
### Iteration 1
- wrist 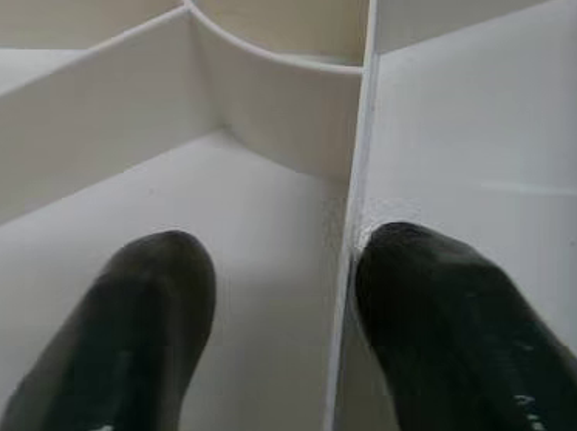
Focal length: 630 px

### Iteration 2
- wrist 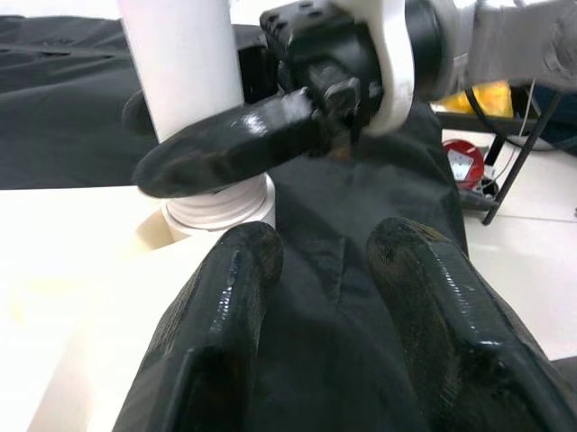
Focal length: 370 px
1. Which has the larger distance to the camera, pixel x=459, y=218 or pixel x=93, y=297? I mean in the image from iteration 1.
pixel x=459, y=218
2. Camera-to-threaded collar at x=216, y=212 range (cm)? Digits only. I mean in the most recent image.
15.4
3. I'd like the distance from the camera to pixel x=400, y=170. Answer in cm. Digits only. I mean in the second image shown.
25.9
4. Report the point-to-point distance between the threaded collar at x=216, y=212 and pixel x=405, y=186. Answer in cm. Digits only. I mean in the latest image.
14.5
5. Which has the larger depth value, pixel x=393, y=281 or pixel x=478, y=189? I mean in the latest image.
pixel x=478, y=189
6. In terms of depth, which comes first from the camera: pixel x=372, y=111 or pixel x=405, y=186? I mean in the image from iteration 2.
pixel x=372, y=111
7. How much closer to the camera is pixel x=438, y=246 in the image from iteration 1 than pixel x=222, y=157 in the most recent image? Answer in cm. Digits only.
3.9
